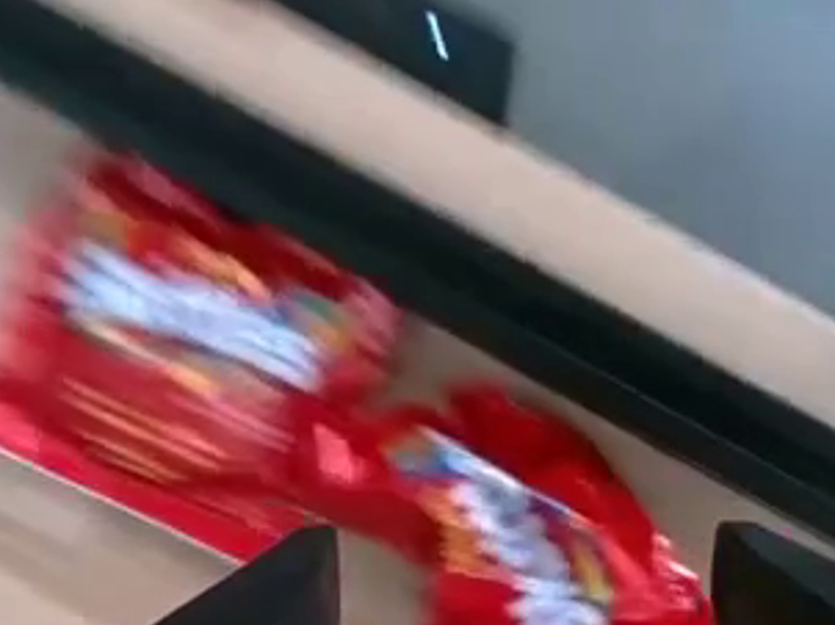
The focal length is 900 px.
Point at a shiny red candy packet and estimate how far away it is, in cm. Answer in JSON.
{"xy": [476, 485], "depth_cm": 18.0}
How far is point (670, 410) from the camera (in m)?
0.19
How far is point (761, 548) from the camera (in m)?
0.10
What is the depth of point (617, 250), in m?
0.19
